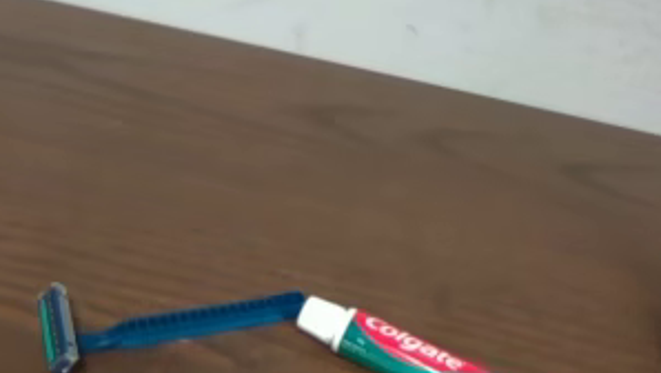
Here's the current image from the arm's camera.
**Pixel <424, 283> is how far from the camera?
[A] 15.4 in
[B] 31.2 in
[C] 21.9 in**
A

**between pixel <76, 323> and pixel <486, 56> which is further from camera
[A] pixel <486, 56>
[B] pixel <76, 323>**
A

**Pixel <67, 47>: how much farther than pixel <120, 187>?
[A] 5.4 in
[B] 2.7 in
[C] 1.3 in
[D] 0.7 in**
A

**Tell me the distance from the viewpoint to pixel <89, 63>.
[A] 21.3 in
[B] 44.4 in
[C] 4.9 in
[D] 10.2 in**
A

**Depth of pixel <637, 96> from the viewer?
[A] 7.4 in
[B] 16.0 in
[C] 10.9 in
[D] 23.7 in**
D

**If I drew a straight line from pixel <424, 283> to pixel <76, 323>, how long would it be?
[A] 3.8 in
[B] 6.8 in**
B

